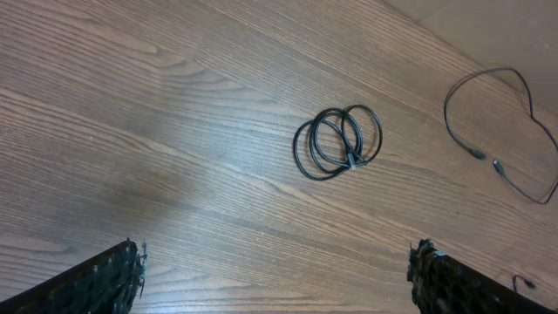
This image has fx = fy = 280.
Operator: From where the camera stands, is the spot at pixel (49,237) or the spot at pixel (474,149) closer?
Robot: The spot at pixel (49,237).
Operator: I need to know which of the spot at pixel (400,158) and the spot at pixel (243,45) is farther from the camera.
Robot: The spot at pixel (400,158).
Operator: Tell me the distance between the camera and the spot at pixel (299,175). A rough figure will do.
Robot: 464 mm.
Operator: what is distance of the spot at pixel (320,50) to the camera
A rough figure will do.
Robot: 473 mm.
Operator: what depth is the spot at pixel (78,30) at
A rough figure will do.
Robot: 358 mm.
